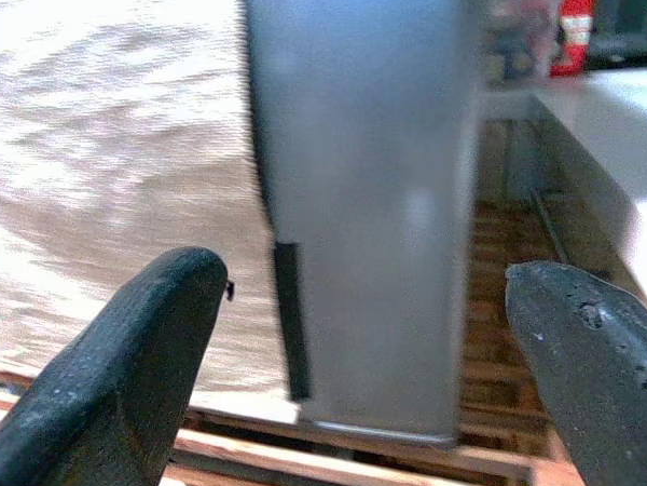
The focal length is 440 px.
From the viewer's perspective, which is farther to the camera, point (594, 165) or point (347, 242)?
point (594, 165)

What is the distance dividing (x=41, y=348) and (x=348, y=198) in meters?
0.289

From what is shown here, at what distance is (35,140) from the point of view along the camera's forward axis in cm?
25.3

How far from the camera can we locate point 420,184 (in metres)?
0.230

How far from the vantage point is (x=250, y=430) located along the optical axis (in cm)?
35.4

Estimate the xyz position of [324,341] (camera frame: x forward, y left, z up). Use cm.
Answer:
(28.9, 0.0, -6.5)

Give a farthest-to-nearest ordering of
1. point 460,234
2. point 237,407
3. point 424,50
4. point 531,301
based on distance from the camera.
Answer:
1. point 237,407
2. point 460,234
3. point 424,50
4. point 531,301

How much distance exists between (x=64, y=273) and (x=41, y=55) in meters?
0.147

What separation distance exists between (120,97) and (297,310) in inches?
6.17

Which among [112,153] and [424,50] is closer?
[424,50]

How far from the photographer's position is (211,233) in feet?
0.843

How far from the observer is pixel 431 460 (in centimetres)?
31.8

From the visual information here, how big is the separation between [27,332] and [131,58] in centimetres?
25.3

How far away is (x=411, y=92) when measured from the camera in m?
0.210

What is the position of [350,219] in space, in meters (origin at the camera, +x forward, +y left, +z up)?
(0.244, -0.015, 0.013)

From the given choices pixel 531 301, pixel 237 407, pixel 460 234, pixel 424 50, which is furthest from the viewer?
pixel 237 407

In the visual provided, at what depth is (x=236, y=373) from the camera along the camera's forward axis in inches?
12.46

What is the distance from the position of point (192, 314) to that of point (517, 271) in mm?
69

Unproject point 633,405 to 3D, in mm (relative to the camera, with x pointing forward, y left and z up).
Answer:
(63, -45, -24)

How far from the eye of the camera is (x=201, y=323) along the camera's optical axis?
0.089 metres

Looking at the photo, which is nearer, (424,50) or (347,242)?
(424,50)

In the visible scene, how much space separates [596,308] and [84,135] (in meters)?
0.257

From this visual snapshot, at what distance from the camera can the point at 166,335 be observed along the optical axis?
0.072 meters
